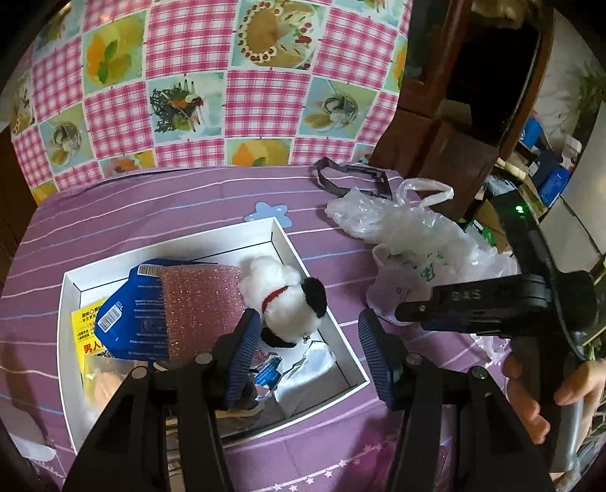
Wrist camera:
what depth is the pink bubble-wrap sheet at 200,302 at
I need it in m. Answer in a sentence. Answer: Seen from the camera, the pink bubble-wrap sheet at 200,302 lies at a depth of 0.182 m.
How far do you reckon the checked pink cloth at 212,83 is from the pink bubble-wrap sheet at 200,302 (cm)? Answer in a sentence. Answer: The estimated distance from the pink bubble-wrap sheet at 200,302 to the checked pink cloth at 212,83 is 29.9 cm.
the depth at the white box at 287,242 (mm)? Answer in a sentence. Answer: The white box at 287,242 appears at a camera distance of 236 mm.
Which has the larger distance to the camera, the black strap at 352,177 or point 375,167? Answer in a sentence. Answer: Of the black strap at 352,177 and point 375,167, the one farther from the camera is point 375,167.
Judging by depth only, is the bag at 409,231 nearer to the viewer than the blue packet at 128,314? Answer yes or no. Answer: No
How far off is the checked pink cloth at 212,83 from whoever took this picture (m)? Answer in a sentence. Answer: From the lens, the checked pink cloth at 212,83 is about 0.247 m away.
